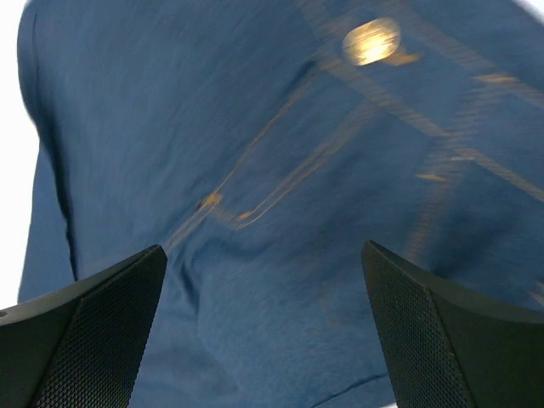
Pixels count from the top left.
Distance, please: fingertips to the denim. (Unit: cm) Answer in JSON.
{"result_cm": 14.3}
